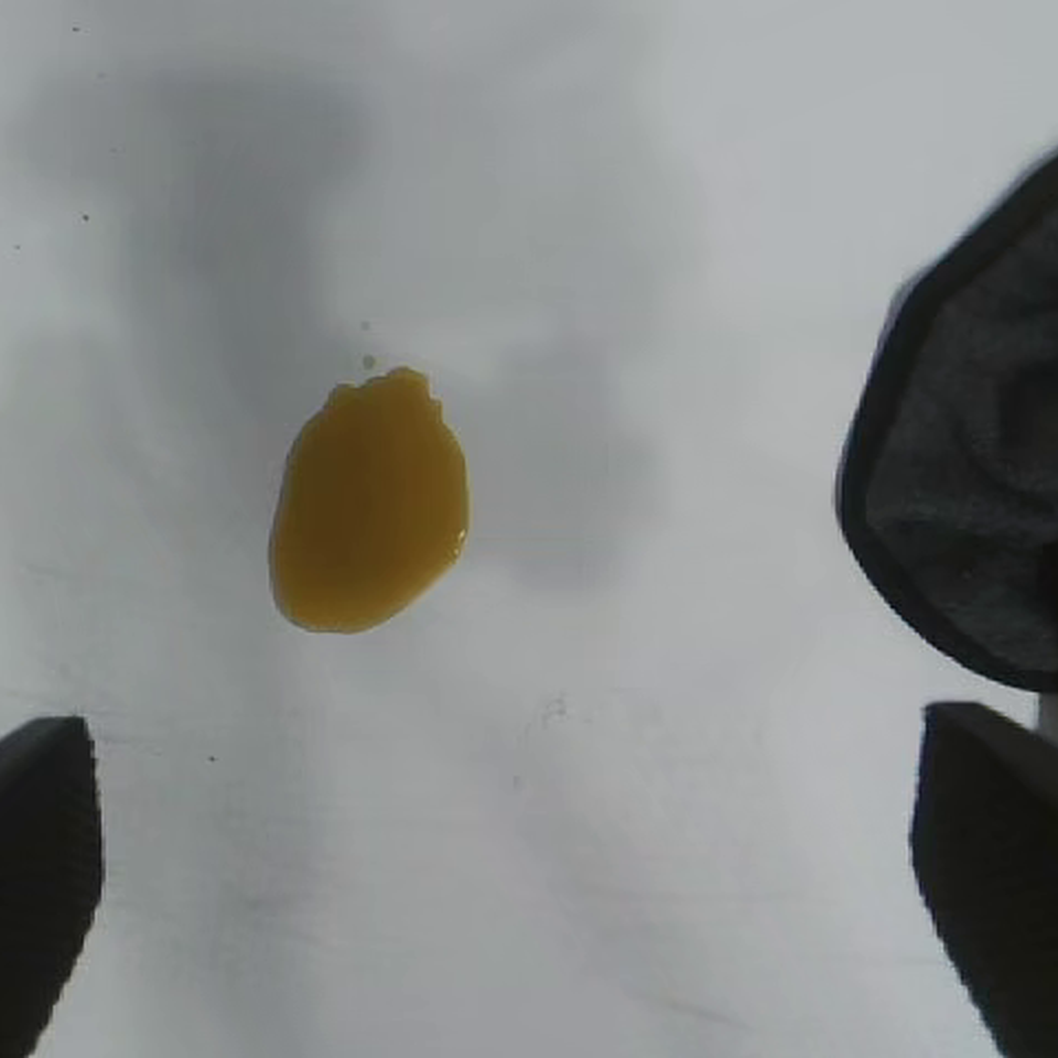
How wide is the stain at [366, 501], so I know how far to open the claw? Use a full sentence. Answer: In reality, the stain at [366, 501] is 0.052 m wide.
Which is more close to camera, the stain at [366, 501] or the rag at [1039, 461]? Use a full sentence. Answer: Comparing how far the stain at [366, 501] and the rag at [1039, 461] are from the camera, the nearer is the rag.
